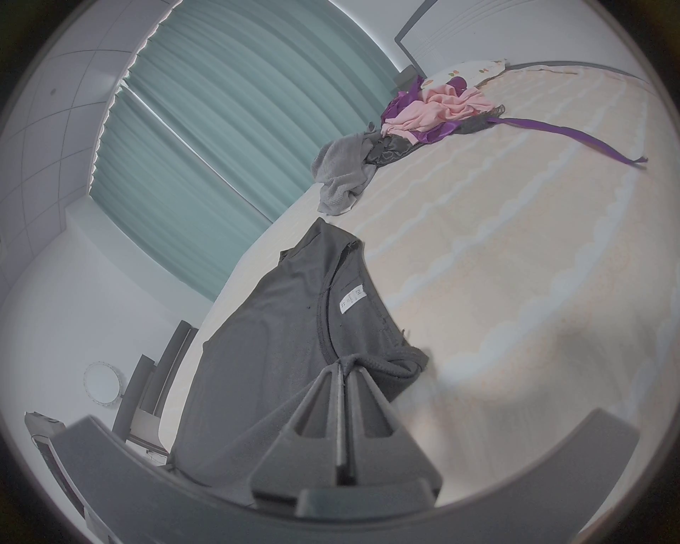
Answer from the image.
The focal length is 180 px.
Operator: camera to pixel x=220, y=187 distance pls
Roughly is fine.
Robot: The depth is 144 centimeters.
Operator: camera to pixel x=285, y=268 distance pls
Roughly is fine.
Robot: The depth is 35 centimeters.
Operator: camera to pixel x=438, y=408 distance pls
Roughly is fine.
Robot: The depth is 8 centimeters.
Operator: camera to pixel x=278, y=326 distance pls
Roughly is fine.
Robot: The depth is 26 centimeters.
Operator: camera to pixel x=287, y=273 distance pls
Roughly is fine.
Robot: The depth is 34 centimeters.
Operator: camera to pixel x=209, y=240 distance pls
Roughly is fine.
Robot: The depth is 178 centimeters.
